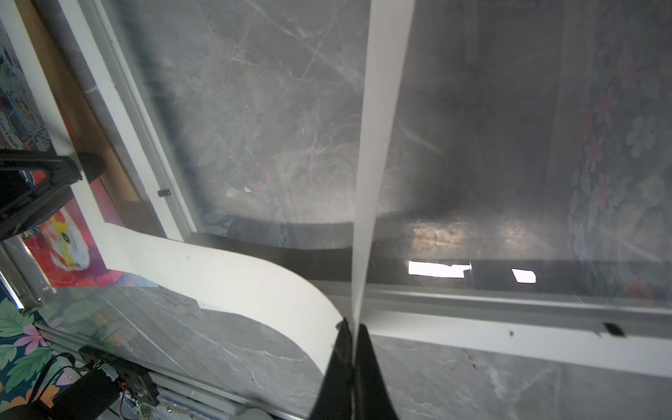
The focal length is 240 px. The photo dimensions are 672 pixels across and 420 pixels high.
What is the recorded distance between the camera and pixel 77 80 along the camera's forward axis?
0.622ft

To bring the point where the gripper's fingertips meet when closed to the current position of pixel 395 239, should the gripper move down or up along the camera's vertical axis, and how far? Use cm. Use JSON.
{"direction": "up", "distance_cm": 3.1}

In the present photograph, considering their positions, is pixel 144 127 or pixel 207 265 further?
pixel 207 265

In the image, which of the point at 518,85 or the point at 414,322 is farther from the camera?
the point at 414,322

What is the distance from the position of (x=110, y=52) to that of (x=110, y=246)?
20.8cm

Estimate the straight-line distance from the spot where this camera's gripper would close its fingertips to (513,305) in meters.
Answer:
0.078

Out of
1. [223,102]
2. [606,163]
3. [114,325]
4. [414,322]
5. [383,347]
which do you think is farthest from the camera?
[114,325]

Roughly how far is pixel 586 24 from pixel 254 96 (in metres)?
0.150

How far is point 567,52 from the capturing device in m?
0.087

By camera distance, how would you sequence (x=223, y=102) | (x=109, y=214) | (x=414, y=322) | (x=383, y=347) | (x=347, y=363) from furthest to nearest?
(x=109, y=214) > (x=383, y=347) > (x=223, y=102) > (x=414, y=322) > (x=347, y=363)

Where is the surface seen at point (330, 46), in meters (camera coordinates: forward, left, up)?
(0.115, 0.010, 0.072)

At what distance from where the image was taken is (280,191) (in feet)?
0.508

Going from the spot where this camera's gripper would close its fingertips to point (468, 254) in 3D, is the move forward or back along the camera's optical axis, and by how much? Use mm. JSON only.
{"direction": "forward", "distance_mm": 31}

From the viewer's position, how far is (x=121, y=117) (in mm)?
150

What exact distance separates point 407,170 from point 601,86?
7.6cm

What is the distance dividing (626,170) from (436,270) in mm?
87

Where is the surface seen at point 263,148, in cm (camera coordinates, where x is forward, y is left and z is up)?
(14.9, 5.6, 3.3)

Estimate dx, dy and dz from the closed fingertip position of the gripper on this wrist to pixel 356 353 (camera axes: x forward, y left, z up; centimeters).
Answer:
(-1.9, -0.3, 0.5)

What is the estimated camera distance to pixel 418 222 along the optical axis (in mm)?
129

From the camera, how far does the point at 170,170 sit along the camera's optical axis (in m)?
0.163

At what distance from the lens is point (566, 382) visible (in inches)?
5.17

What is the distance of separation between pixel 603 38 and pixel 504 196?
6.1 centimetres

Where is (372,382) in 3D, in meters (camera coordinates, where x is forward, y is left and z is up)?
(0.065, -0.006, -0.047)

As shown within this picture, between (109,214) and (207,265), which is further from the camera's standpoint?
(109,214)

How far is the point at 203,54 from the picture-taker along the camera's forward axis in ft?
0.464

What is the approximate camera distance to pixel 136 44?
0.516 feet

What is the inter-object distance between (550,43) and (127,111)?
0.223m
